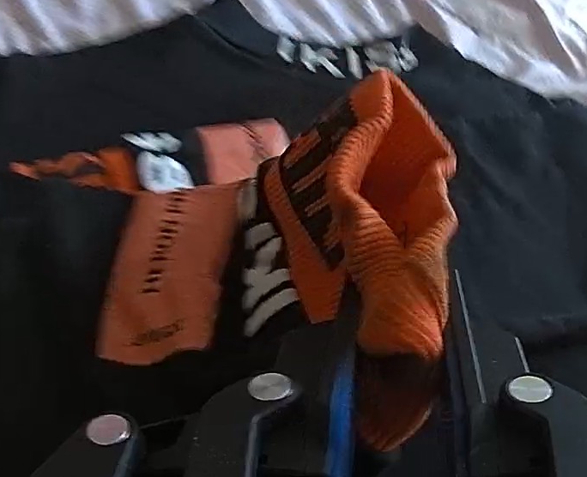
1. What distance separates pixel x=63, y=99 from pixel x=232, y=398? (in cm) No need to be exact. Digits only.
19
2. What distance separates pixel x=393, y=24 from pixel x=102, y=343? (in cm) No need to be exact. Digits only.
29
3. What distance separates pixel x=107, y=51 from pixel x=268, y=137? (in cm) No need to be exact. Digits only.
9
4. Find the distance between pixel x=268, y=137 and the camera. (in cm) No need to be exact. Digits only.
24
